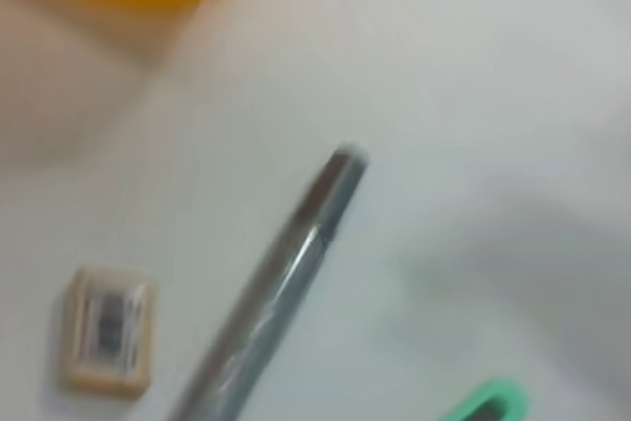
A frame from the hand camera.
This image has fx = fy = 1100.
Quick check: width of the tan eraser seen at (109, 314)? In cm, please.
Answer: 2.3 centimeters.
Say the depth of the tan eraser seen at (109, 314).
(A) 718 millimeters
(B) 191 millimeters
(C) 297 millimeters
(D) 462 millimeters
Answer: C
